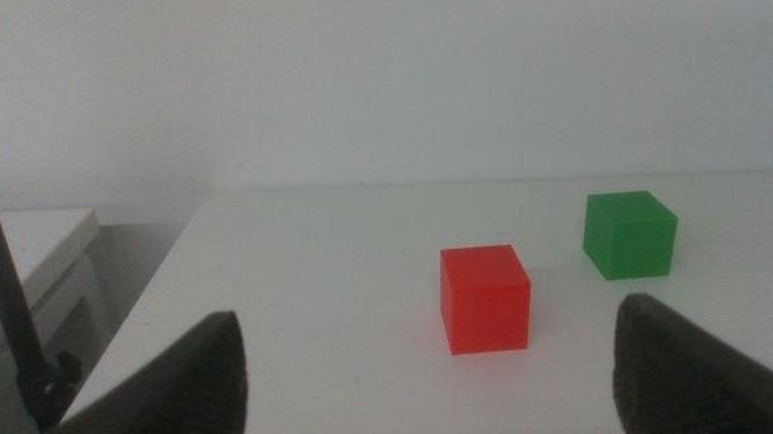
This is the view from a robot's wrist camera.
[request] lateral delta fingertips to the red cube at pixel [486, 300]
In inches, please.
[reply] Best guess: 1.6 in to the right.
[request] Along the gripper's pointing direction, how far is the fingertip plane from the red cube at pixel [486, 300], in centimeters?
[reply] 22.7 cm from the fingertips.
